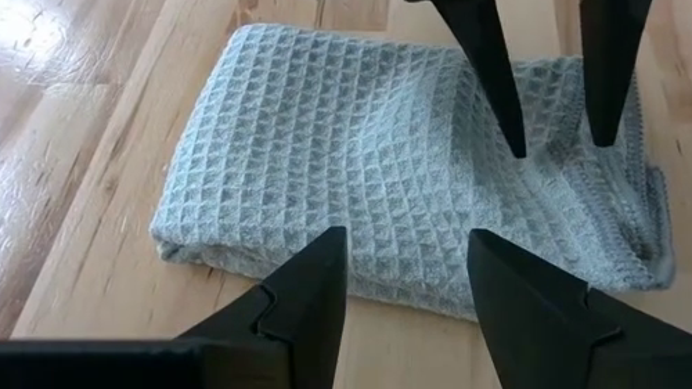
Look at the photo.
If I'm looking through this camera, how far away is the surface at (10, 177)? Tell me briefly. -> Roughly 21.9 cm.
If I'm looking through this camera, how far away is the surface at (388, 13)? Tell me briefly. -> Roughly 24.8 cm.
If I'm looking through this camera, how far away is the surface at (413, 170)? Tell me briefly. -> Roughly 16.6 cm.
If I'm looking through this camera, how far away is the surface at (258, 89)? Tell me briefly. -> Roughly 19.3 cm.
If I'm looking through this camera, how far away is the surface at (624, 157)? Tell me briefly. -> Roughly 15.9 cm.
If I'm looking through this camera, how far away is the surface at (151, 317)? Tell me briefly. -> Roughly 17.9 cm.
